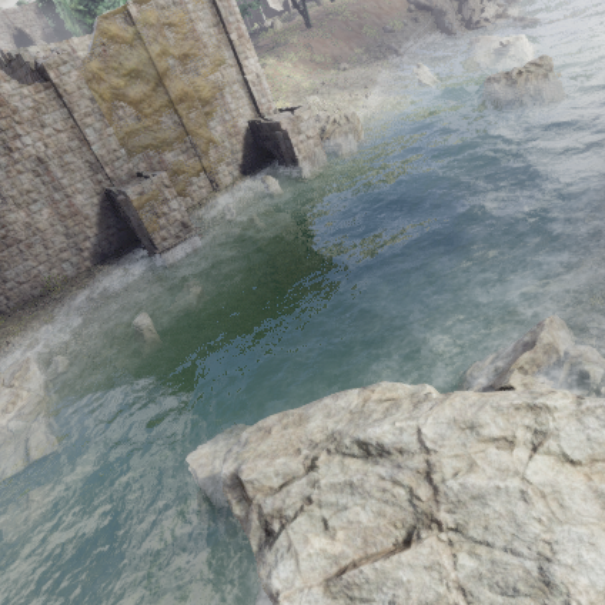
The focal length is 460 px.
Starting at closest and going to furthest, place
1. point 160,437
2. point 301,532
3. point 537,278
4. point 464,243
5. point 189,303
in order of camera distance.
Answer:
point 301,532 < point 537,278 < point 160,437 < point 464,243 < point 189,303

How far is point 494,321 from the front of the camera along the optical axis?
41.5ft

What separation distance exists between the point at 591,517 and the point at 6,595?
13385mm

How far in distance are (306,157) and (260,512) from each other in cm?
2203

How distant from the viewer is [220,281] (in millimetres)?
20608

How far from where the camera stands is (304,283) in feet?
61.7

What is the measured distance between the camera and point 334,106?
32292 mm

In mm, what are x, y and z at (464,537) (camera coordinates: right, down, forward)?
(2411, 3467, 6509)

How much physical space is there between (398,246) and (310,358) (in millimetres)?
6666

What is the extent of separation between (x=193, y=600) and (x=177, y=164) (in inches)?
828

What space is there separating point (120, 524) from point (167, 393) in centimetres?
445

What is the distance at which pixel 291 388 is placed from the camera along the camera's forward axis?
46.6 feet

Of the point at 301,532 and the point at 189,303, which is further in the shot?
the point at 189,303

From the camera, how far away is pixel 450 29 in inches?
1784

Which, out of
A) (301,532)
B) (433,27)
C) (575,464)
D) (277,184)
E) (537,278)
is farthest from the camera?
(433,27)

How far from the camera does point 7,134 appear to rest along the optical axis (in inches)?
816

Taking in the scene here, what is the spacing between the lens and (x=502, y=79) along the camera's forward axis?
81.9 ft

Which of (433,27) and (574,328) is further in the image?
(433,27)

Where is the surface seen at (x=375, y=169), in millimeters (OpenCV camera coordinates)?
(4094, -7257, 24581)

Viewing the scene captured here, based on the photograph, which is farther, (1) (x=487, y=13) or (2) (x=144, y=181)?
(1) (x=487, y=13)

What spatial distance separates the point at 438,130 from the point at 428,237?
1072 cm

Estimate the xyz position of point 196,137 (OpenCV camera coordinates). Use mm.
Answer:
(-5596, -8910, 25465)

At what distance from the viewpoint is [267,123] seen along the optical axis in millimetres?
26146
